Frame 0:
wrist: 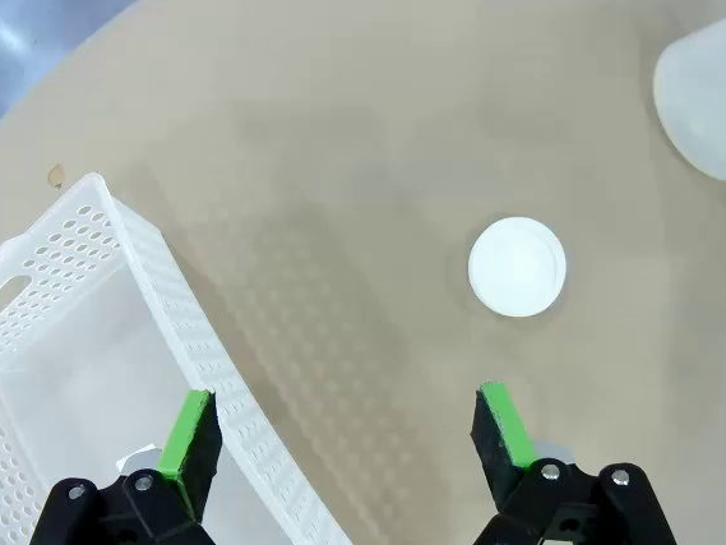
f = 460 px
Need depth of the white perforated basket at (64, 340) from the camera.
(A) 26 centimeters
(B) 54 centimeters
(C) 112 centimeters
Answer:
A
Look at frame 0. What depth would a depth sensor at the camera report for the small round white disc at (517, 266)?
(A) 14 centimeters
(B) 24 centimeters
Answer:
B
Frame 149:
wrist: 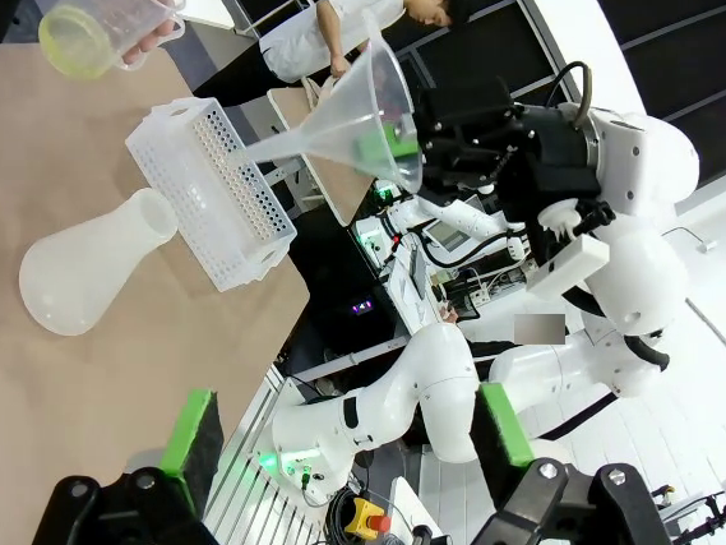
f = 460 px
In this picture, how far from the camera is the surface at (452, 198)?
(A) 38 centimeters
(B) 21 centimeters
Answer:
A
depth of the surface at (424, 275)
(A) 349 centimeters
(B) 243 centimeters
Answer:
B
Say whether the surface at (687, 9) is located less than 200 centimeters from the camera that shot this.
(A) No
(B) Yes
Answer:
A
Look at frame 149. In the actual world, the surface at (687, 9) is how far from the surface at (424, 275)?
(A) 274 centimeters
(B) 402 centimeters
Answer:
B
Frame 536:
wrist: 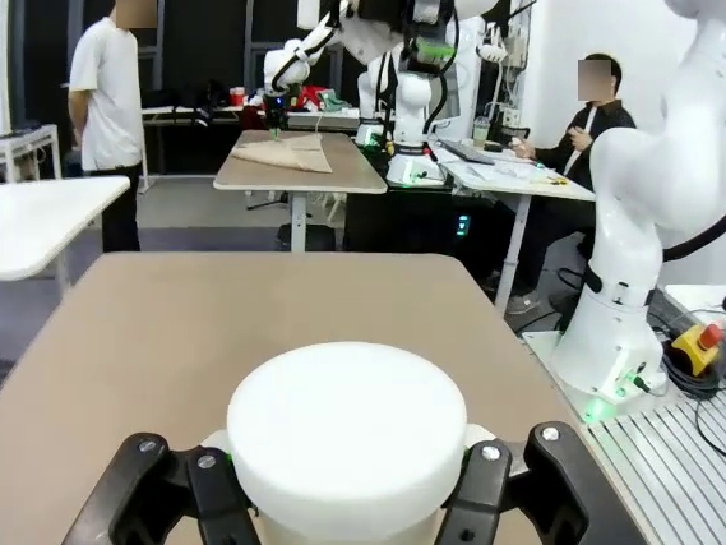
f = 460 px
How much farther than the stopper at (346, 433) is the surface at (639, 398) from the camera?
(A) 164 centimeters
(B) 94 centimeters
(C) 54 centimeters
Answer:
C
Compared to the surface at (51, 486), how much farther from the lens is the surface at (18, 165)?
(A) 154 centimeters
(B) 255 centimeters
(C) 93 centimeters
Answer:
B
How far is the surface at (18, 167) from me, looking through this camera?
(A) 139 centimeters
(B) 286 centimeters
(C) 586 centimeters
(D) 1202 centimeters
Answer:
B
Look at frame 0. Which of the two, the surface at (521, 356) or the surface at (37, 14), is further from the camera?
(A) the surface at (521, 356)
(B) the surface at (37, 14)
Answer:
B
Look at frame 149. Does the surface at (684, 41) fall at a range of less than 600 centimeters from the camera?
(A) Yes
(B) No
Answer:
A
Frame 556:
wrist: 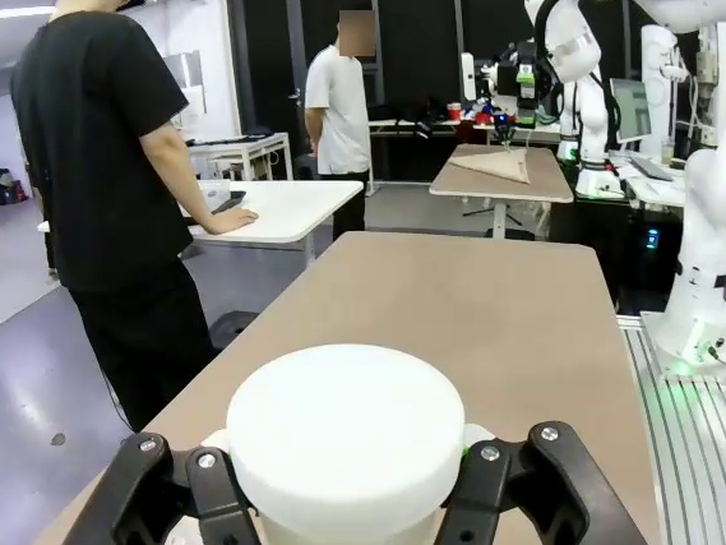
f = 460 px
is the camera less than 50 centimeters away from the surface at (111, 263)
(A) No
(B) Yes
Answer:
A
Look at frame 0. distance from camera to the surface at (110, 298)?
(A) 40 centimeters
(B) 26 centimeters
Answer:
B
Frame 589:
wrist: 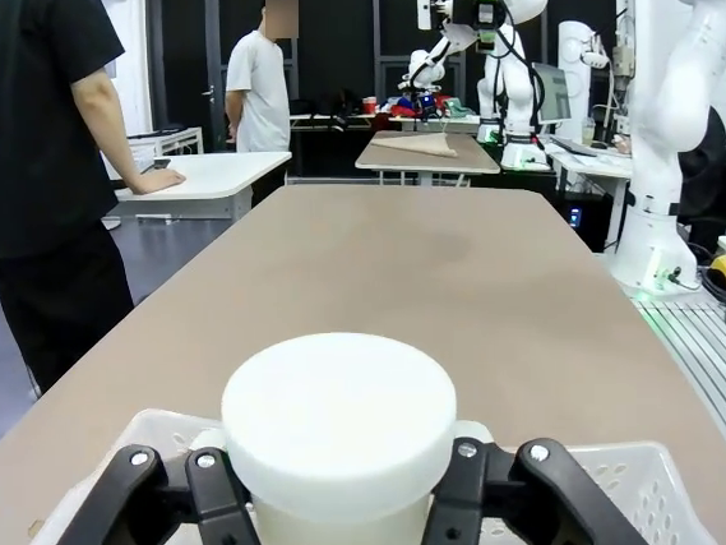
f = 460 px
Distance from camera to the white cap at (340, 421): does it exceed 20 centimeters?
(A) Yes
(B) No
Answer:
B
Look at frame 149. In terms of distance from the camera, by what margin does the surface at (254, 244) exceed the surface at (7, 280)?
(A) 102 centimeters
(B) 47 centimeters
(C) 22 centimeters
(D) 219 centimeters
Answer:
B
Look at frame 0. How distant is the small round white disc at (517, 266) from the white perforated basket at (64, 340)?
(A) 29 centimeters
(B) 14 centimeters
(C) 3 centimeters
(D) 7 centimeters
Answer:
A
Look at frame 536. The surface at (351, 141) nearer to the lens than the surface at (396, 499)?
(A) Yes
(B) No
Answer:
B
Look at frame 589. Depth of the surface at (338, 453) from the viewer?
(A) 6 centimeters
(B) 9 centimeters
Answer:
B
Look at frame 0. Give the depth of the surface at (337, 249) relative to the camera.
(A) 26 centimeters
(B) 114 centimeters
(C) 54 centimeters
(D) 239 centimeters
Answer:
A
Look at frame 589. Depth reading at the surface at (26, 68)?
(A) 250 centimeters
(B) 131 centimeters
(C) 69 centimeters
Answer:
C
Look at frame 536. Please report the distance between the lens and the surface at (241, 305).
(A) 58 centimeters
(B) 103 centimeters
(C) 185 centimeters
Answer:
A
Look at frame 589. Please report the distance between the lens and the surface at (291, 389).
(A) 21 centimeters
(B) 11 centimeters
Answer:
B
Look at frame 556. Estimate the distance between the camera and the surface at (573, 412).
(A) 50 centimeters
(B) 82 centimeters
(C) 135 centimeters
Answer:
A
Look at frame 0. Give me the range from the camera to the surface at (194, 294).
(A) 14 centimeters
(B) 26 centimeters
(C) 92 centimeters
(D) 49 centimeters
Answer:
B
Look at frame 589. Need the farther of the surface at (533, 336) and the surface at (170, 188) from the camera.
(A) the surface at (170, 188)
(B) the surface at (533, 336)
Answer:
A
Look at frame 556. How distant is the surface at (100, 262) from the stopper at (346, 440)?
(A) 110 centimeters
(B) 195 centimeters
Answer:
A
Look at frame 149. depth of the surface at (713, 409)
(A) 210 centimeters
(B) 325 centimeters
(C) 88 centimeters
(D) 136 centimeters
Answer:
A
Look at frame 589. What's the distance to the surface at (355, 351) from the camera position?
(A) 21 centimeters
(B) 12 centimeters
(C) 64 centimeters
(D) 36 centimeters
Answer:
B
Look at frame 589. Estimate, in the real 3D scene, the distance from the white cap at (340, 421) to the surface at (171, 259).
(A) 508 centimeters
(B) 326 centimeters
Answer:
B
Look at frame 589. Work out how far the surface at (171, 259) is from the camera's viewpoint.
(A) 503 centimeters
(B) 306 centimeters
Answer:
B
